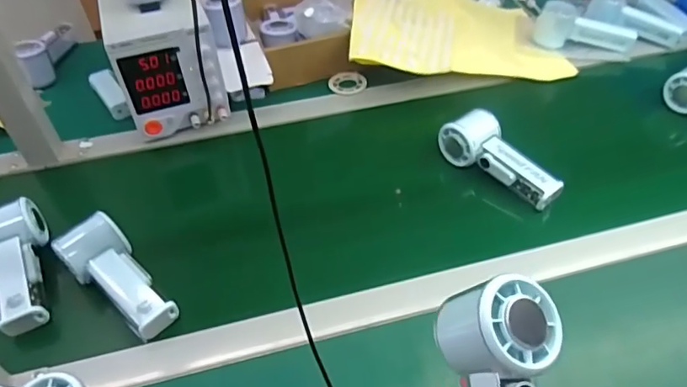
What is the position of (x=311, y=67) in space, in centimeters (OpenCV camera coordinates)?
(-4.9, -19.6, 79.0)

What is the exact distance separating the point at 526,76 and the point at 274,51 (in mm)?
388

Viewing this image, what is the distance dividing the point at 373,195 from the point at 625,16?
0.531m

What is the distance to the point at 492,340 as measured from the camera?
283 millimetres

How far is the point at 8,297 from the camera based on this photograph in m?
0.504

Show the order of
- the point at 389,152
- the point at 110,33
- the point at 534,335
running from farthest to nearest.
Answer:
the point at 389,152 > the point at 110,33 > the point at 534,335

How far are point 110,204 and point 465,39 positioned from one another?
1.942 ft

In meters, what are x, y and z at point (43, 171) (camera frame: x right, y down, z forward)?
(-0.409, -0.030, 0.690)

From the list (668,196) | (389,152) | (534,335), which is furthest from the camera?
(389,152)

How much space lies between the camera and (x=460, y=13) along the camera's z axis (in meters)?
0.847

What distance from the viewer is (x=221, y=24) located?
28.45 inches

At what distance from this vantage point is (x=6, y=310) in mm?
497

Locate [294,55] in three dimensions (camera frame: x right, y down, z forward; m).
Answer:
(-0.075, -0.210, 0.772)

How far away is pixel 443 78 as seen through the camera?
762mm

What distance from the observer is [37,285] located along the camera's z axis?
0.524m

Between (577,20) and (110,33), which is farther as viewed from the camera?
(577,20)

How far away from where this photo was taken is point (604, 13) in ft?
2.870

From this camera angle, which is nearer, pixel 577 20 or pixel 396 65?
pixel 396 65

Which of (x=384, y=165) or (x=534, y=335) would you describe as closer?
(x=534, y=335)

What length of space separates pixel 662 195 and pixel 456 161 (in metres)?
0.395

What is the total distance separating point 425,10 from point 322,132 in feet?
0.891

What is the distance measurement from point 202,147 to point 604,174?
68.2 centimetres

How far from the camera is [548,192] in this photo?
1.913 ft
